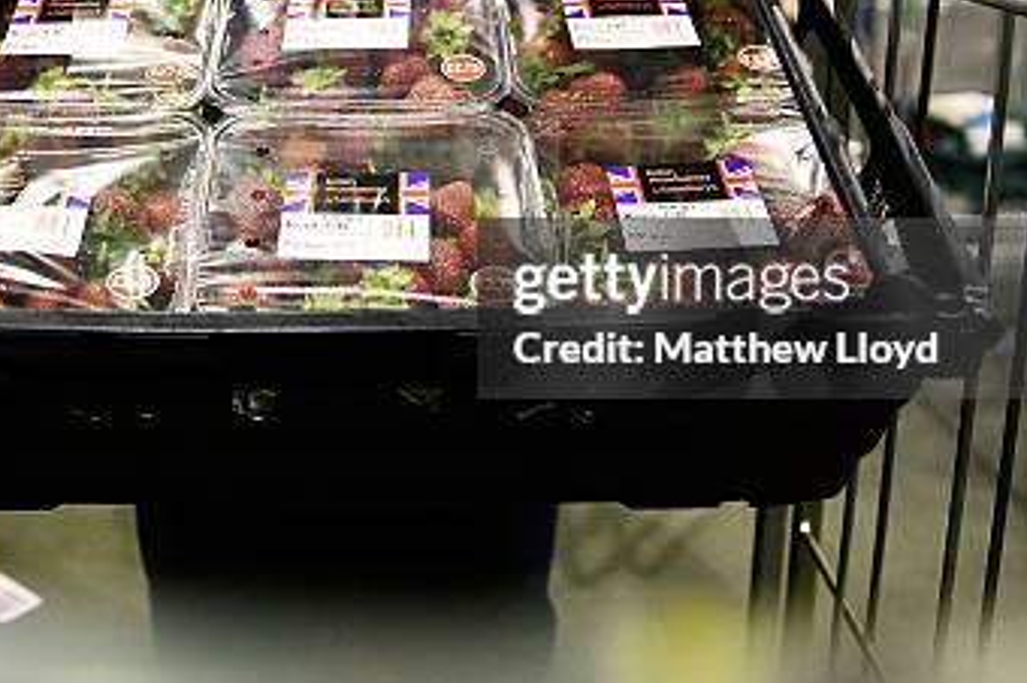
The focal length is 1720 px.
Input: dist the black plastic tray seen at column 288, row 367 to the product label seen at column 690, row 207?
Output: 231 mm
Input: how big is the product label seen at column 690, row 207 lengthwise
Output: 80 mm
